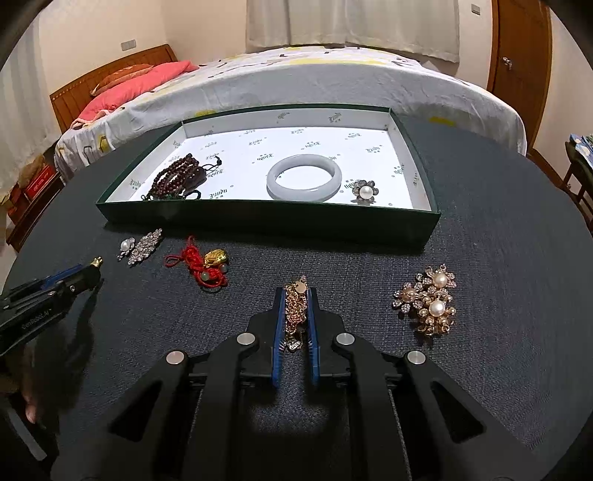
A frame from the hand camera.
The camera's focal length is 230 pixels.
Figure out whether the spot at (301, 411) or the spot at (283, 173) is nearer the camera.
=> the spot at (301, 411)
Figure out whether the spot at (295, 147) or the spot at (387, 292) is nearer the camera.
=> the spot at (387, 292)
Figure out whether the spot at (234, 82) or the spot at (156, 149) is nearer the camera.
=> the spot at (156, 149)
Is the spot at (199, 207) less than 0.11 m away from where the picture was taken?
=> no
